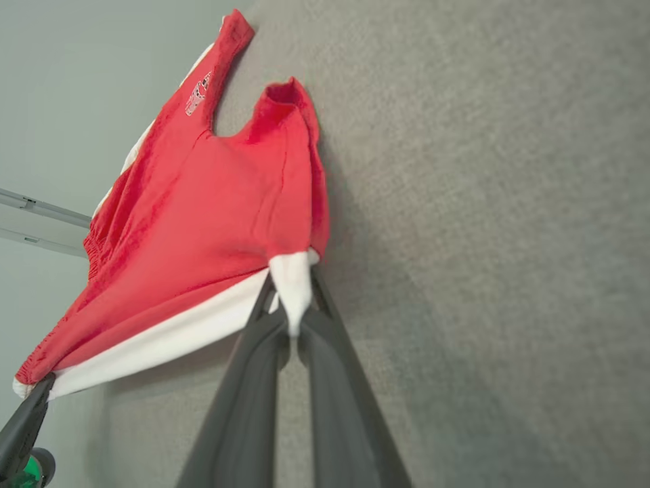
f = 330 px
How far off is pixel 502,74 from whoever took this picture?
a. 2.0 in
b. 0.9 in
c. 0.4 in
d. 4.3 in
d
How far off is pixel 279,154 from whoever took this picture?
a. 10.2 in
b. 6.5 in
b
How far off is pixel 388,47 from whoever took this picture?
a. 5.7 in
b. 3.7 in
a
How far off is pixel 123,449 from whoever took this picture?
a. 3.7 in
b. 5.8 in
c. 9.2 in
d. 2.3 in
c
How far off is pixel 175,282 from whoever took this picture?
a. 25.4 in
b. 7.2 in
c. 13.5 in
b
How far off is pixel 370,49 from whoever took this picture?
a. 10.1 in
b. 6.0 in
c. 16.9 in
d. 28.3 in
b
